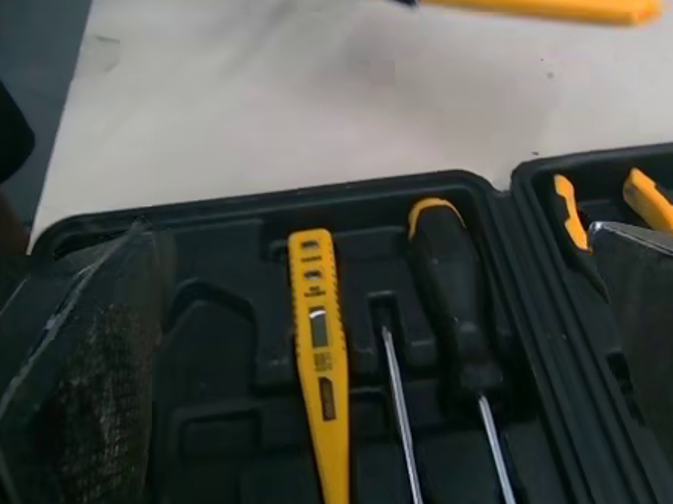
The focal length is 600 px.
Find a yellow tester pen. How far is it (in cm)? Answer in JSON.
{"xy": [321, 340], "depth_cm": 21.1}
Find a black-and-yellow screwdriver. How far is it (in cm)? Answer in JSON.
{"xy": [445, 261], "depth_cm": 22.5}
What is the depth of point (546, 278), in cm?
22.0
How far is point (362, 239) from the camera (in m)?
0.249
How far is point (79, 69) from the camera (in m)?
0.356
